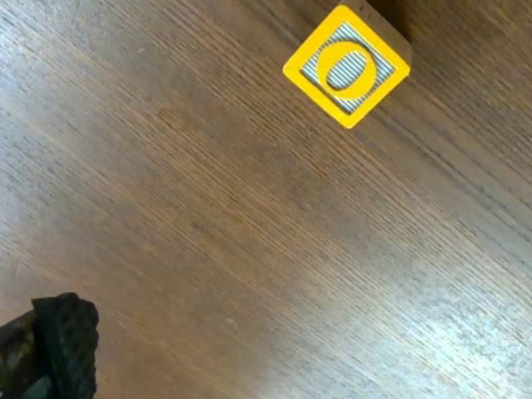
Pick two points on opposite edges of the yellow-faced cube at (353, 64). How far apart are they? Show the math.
Actual size ~ 3.1 cm
Endpoints: (315, 28), (386, 95)
Size in the image = sqrt((386 - 315)**2 + (95 - 28)**2) = 98 px
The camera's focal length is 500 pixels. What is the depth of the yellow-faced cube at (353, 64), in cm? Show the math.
Depth = focal length * actual size / size in the image = 500 * 3.1 / 98 = 15.8 cm
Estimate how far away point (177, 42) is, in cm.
19.6
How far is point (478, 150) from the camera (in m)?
0.197
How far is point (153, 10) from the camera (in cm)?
19.2
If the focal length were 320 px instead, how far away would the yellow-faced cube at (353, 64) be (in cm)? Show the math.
Depth = focal length * actual size / size in the image = 320 * 3.1 / 98 = 10.1 cm
